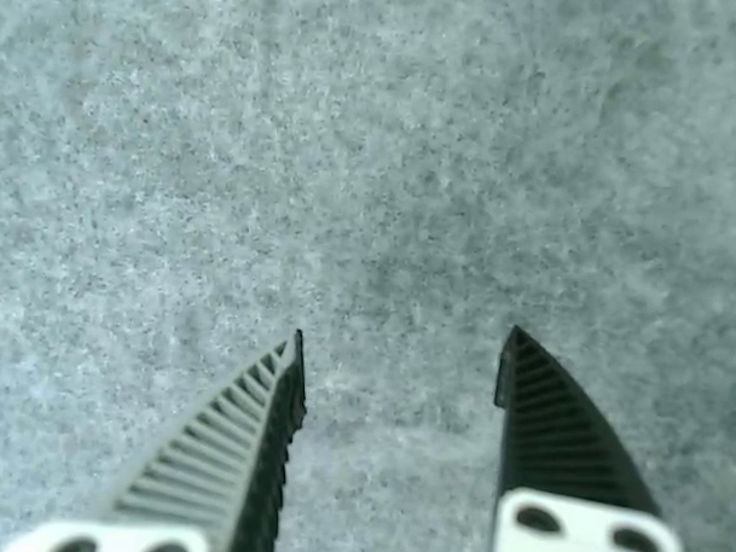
range pixel 214,445 to pixel 264,161 (cm):
8.7
range pixel 227,44 to pixel 86,296 (cm):
8.4
range pixel 149,504 to pixel 509,535 (cm):
5.1
